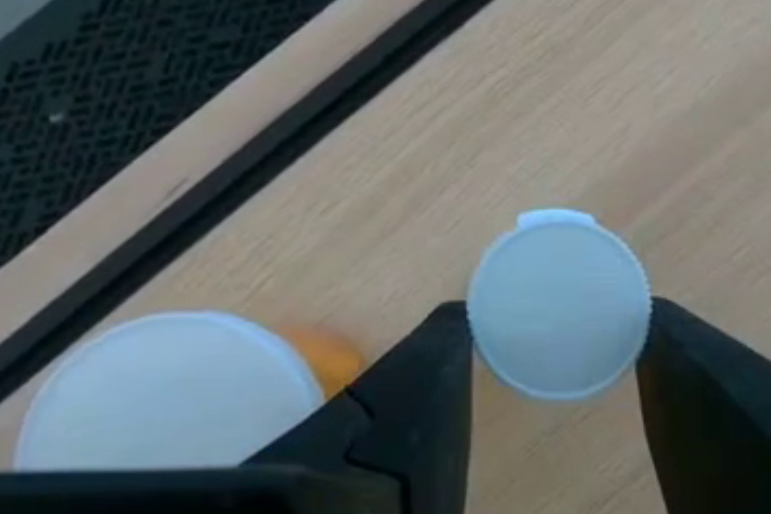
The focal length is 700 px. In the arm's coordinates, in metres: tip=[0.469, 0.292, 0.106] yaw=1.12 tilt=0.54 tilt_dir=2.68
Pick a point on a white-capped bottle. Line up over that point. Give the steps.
White-capped bottle: pixel (558, 303)
Going straight down, the gripper lands at: (551, 333)
Error right in the picture: about 0.000 m
Error up in the picture: about 0.004 m
Picture right, in the arm's axes = (cos(yaw), sin(yaw)) = (cos(1.12), sin(1.12)) = (0.436, 0.900)
Picture up, in the arm's axes = (-sin(yaw), cos(yaw)) = (-0.900, 0.436)
Move = error right * picture right + error up * picture up = 0.000 * (0.436, 0.900) + 0.004 * (-0.900, 0.436) = (-0.004, 0.002) m
Target = tip + move = (0.469, 0.292) + (-0.004, 0.002) = (0.465, 0.294) m
Length of the move = sqrt((-0.004)^2 + 0.002^2) = 0.004 m
Lined up to begin with (within 0.02 m)? 0.004 < 0.02, so yes
